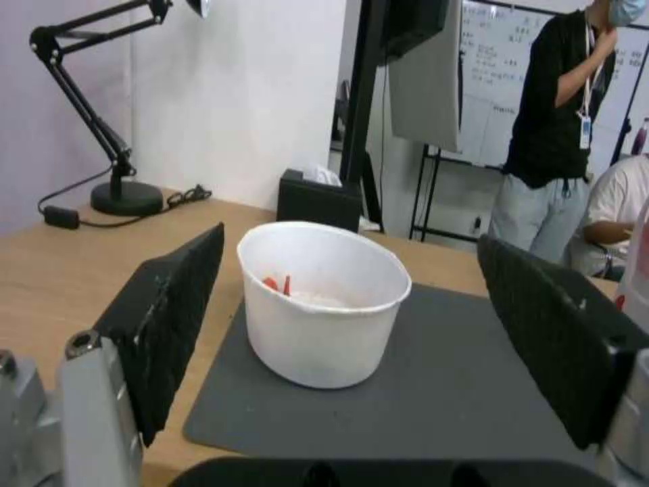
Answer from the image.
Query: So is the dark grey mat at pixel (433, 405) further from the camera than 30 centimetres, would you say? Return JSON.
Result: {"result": true}
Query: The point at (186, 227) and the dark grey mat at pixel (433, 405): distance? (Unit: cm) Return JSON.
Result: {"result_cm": 57.1}
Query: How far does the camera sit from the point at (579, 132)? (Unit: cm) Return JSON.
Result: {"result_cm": 150.9}
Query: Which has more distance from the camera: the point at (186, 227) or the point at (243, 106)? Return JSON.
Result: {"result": "point at (243, 106)"}
